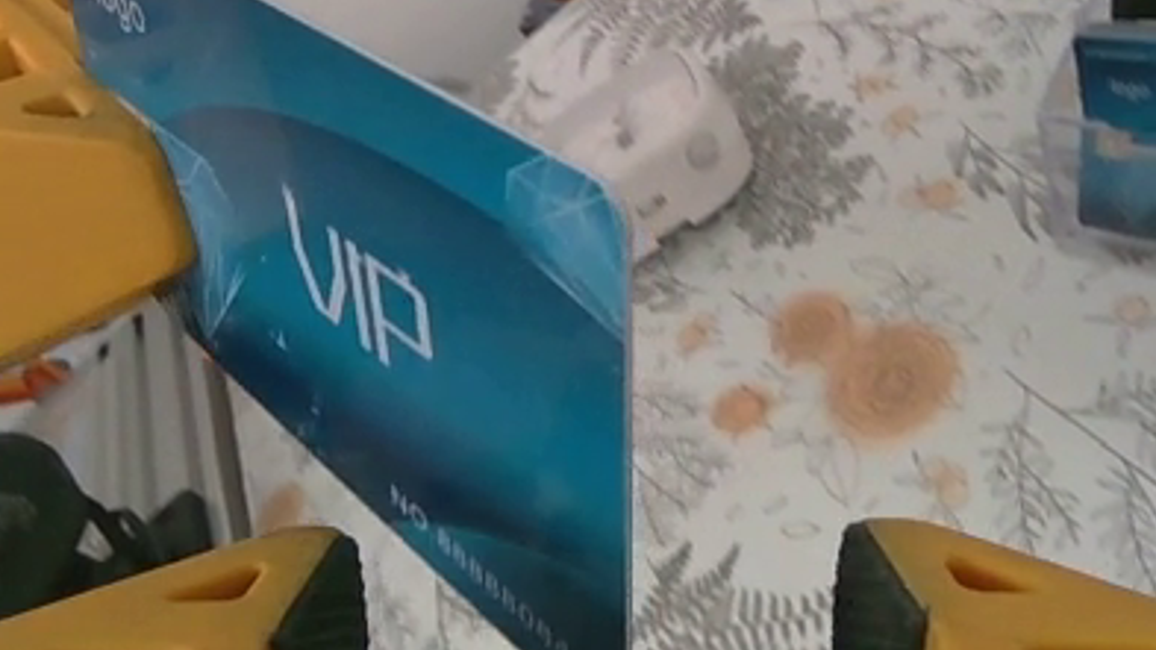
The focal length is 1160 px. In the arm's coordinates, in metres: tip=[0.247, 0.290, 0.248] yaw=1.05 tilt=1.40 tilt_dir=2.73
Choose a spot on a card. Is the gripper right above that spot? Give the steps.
Card: at (410, 280)
Where the gripper would land: (601, 581)
Gap right in the picture ~ -0.002 m
Gap up in the picture ~ 0.014 m
Picture right, in the arm's axes = (cos(yaw), sin(yaw)) = (cos(1.05), sin(1.05)) = (0.498, 0.867)
Picture up, in the arm's axes = (-sin(yaw), cos(yaw)) = (-0.867, 0.498)
Move = gap right * picture right + gap up * picture up = -0.002 * (0.498, 0.867) + 0.014 * (-0.867, 0.498) = (-0.013, 0.005) m
Target = tip + move = (0.247, 0.290) + (-0.013, 0.005) = (0.234, 0.295) m
Distance to move = sqrt((-0.013)**2 + 0.005**2) = 0.014 m
Lined up (within 0.02 m)? 0.014 < 0.02, so yes
